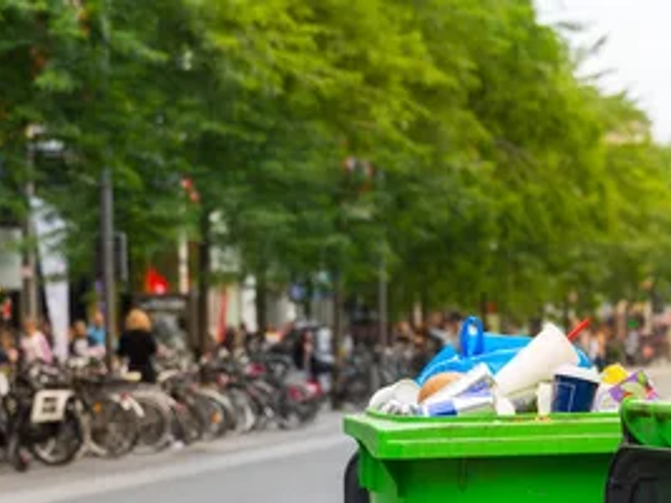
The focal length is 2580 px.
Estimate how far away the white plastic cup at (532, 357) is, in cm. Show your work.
Opposite edges: (495, 392), (571, 341)
Real size: about 18.5 cm
Size in the image = sqrt((571 - 495)^2 + (392 - 341)^2) = 92 px
Depth = focal length * real size / size in the image = 2580 * 18.5 / 92 = 518.8 cm
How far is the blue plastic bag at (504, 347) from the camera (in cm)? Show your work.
Opposite edges: (416, 379), (590, 362)
Real size: about 38.0 cm
Size in the image = sqrt((590 - 416)^2 + (379 - 362)^2) = 175 px
Depth = focal length * real size / size in the image = 2580 * 38.0 / 175 = 560.2 cm
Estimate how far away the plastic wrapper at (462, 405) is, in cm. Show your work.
Opposite edges: (421, 409), (494, 404)
Real size: about 14.4 cm
Size in the image = sqrt((494 - 421)^2 + (409 - 404)^2) = 73 px
Depth = focal length * real size / size in the image = 2580 * 14.4 / 73 = 508.9 cm
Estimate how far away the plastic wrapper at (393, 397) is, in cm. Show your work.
Opposite edges: (367, 402), (418, 402)
Real size: about 10.6 cm
Size in the image = 418 - 367 = 51 px
Depth = focal length * real size / size in the image = 2580 * 10.6 / 51 = 536.2 cm
